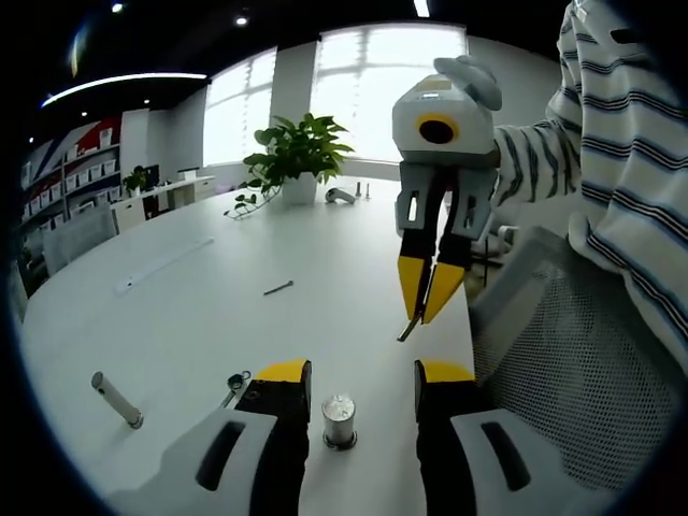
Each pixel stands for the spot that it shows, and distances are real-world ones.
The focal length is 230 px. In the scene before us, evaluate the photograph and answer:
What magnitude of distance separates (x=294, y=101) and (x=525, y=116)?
2603 mm

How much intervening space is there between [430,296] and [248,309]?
23.9cm

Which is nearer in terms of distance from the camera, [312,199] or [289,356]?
[289,356]

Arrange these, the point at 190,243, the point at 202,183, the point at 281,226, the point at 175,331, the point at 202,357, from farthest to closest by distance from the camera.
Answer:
1. the point at 202,183
2. the point at 281,226
3. the point at 190,243
4. the point at 175,331
5. the point at 202,357

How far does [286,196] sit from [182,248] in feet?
1.47

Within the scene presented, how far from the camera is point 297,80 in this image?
6.694ft

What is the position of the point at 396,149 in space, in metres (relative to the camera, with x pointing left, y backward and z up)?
(-0.382, -2.152, 1.179)

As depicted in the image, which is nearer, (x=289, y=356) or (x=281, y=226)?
(x=289, y=356)

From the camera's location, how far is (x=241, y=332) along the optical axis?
0.24 metres

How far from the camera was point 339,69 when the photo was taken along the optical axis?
1900 mm

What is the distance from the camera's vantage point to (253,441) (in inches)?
1.69

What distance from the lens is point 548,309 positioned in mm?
184

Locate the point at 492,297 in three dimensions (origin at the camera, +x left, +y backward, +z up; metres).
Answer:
(-0.189, -0.280, -0.049)

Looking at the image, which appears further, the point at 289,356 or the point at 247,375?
the point at 289,356

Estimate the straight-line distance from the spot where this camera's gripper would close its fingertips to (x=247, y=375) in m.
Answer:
0.09

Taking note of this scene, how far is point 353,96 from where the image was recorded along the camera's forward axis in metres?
2.01

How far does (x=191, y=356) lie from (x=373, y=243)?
1.377 feet

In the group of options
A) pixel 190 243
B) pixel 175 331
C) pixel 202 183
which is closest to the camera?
pixel 175 331

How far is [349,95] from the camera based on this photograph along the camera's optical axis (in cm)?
201.5

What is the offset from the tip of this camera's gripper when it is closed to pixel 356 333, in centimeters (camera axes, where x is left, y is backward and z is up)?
(0.7, -14.2, -2.5)

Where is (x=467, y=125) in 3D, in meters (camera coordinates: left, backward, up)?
(-0.067, -0.111, 0.085)

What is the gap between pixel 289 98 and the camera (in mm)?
2164

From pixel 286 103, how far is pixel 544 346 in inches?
121.77

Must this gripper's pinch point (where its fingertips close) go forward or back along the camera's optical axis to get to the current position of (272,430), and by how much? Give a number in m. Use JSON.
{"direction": "back", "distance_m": 0.066}

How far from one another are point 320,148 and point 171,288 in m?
0.65

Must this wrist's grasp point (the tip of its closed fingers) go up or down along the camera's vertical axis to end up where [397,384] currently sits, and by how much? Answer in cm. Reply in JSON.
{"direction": "down", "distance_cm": 5.9}

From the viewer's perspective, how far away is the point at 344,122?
2.16 m
